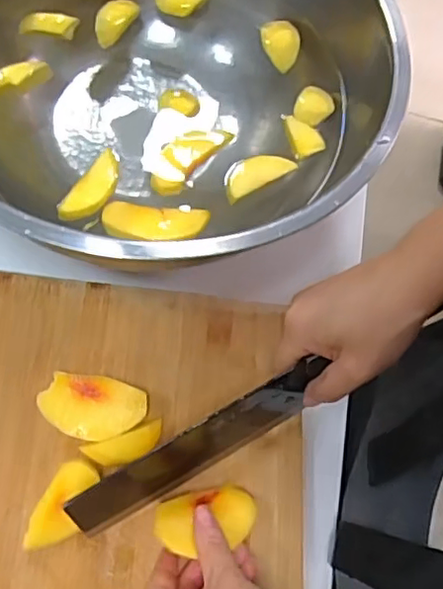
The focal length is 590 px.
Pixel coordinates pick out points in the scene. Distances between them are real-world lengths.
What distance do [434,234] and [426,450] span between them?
12.8 cm

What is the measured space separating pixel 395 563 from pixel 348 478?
106 mm

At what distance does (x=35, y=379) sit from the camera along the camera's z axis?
427 mm

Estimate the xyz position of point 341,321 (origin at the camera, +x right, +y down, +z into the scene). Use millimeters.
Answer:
(70, 16, 354)

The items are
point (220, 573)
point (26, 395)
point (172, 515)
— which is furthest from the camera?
point (26, 395)

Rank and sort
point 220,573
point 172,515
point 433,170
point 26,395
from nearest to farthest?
point 220,573 → point 172,515 → point 26,395 → point 433,170

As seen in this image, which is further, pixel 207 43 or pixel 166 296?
pixel 207 43

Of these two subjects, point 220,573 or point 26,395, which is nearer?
point 220,573

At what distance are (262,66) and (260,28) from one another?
36 millimetres

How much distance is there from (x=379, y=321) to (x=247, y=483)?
16.5 cm

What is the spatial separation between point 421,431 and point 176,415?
6.57 inches

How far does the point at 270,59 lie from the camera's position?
20.92 inches

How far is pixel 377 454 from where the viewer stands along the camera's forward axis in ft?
1.349

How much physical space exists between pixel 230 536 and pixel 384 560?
0.315 feet

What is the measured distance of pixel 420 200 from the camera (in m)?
1.717

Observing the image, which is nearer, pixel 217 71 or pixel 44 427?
pixel 44 427

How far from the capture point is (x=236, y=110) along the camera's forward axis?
0.530m

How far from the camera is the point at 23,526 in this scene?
387 millimetres

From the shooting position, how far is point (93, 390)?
0.416 m

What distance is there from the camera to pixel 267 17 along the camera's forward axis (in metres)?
0.554

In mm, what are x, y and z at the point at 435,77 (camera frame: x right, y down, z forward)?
(663, -677, 1923)

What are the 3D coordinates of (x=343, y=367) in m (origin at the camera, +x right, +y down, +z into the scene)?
(0.072, 0.044, 0.360)

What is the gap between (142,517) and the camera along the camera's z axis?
1.331 ft
